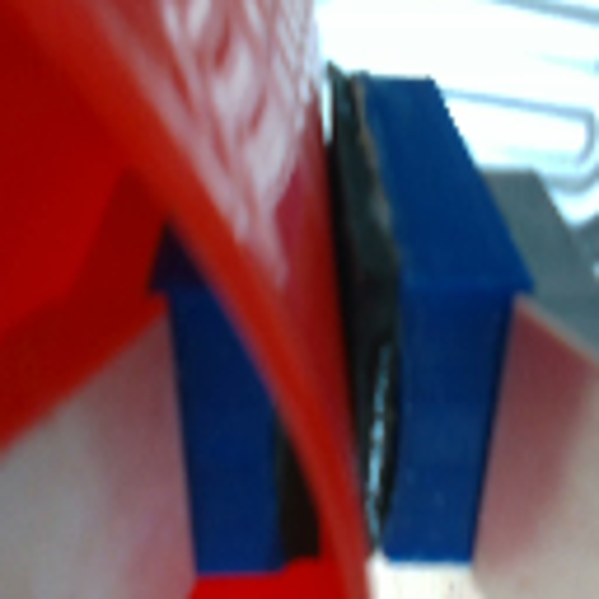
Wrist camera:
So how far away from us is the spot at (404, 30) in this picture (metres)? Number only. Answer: 0.263
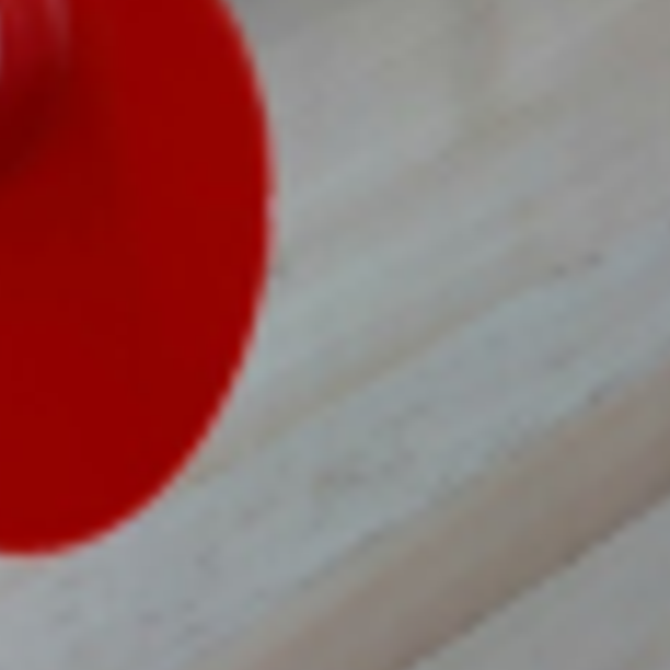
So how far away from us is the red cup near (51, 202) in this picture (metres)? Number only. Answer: 0.295
